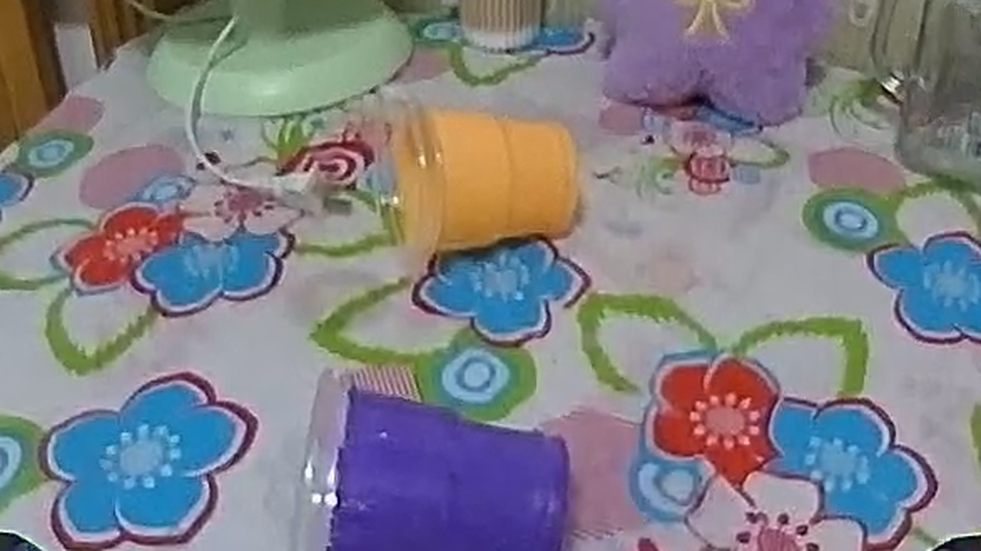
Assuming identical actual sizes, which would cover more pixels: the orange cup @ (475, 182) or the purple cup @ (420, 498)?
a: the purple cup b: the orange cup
a: the purple cup
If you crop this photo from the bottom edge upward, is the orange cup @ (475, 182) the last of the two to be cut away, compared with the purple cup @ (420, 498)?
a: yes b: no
a: yes
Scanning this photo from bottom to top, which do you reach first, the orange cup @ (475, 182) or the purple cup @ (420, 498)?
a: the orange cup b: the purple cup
b: the purple cup
